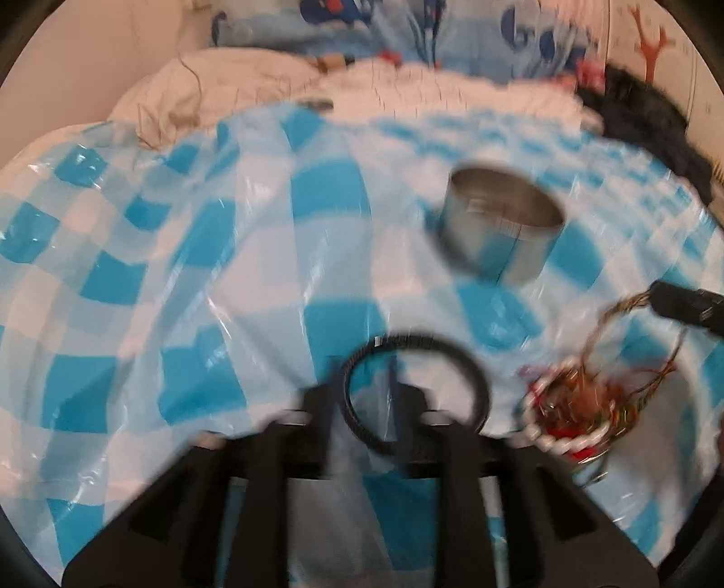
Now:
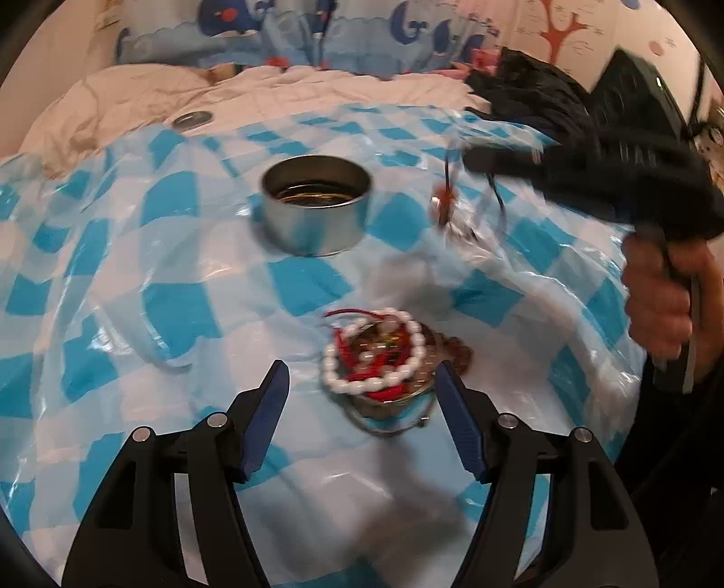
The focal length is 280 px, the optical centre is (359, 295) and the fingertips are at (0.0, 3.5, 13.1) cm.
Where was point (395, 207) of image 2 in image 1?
[570, 238]
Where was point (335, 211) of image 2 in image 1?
[528, 237]
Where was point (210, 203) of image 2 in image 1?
[380, 201]
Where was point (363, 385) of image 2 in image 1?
[568, 444]
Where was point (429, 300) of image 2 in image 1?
[607, 349]
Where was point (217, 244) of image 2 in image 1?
[391, 252]
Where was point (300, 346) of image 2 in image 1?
[497, 392]
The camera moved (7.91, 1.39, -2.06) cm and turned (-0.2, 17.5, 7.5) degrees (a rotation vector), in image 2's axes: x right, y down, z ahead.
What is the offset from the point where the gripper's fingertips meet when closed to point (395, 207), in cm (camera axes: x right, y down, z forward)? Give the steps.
Match in image 1: (570, 238)
Lens distortion: too large to triangulate
Estimated depth ≈ 26.1 cm
Right of the camera ≈ 3.5 cm
Down from the camera ≈ -8.5 cm
From the fingertips = (right, down, depth) - fingertips = (3.5, -8.5, 26.1) - (0.0, 3.5, 13.1) = (3.5, -12.0, 13.0) cm
Would closing now pinch that exact spot? no
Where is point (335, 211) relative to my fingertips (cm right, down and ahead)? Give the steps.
Match in image 1: (528, 237)
Lens distortion: too large to triangulate
Estimated depth ≈ 20.1 cm
Right of the camera ≈ -1.8 cm
Down from the camera ≈ -6.2 cm
From the fingertips = (right, down, depth) - fingertips = (-1.8, -6.2, 20.1) - (0.0, 3.5, 13.1) = (-1.8, -9.7, 7.0) cm
Would closing now pinch that exact spot? no
